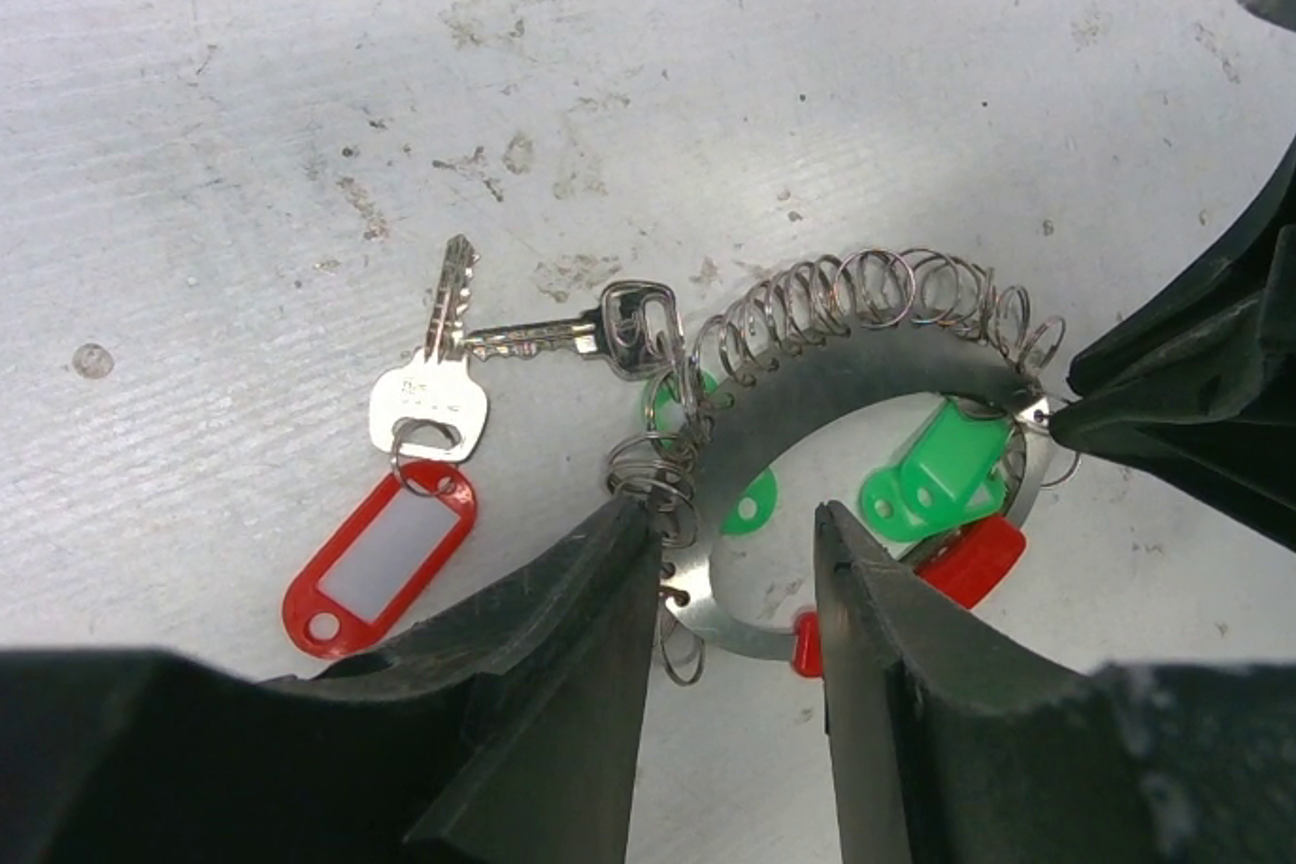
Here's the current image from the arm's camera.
Prompt: In a horizontally flipped copy of this photo, is the green-tagged key @ (936, 491) to the left or right of the red-tagged key @ (393, 544)?
Response: Left

Prompt: Suppose someone pokes the green-tagged key @ (936, 491) so it slides left in the picture; does it go toward the centre or away from the centre of the frame?
Response: Toward the centre

